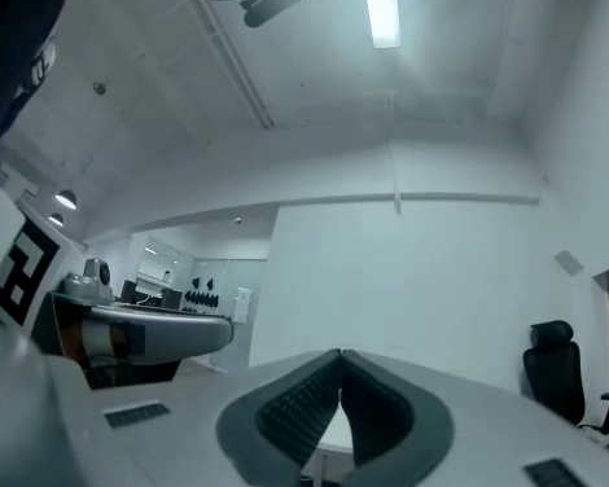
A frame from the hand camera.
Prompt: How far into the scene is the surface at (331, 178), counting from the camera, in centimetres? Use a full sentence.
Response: The surface at (331, 178) is at a depth of 159.5 cm.

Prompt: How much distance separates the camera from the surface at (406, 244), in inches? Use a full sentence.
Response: Along the camera's viewing axis, the surface at (406, 244) is 46.5 in out.

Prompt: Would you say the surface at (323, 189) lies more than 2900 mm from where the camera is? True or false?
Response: False.

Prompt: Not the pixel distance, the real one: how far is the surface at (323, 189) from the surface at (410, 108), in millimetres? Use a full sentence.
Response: distance from the surface at (323, 189) to the surface at (410, 108) is roughly 1297 mm

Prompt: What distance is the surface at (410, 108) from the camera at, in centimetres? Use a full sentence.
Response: Relative to the camera, the surface at (410, 108) sits at a depth of 158.0 cm.

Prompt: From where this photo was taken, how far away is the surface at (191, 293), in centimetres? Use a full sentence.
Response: In camera coordinates, the surface at (191, 293) has a depth of 423.0 cm.

